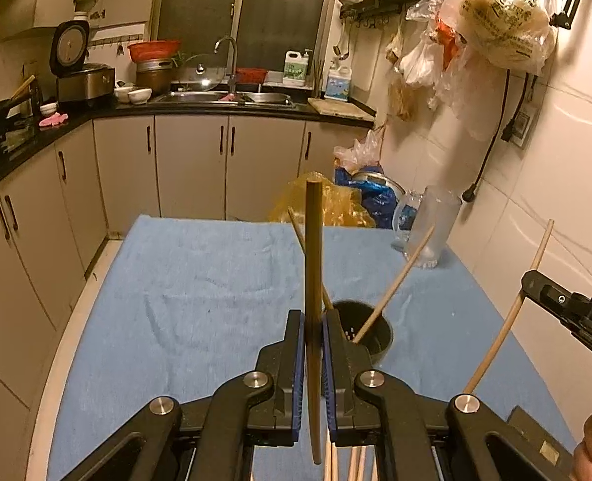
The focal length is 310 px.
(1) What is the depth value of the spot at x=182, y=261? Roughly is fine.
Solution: The spot at x=182, y=261 sits about 20 in away.
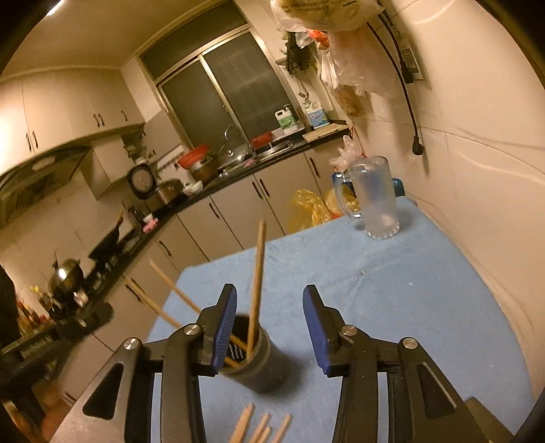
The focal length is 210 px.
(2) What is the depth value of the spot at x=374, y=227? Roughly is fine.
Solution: The spot at x=374, y=227 sits about 15 in away.
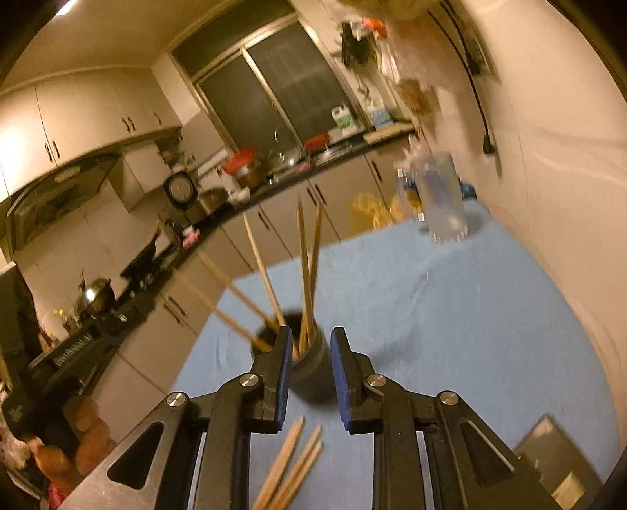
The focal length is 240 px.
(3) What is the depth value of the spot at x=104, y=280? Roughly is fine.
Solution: The spot at x=104, y=280 sits about 37 in away.
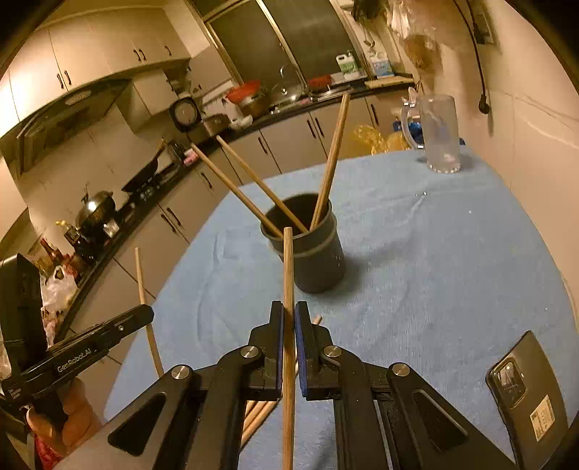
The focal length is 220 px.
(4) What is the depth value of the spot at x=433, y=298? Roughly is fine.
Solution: The spot at x=433, y=298 sits about 8 in away.
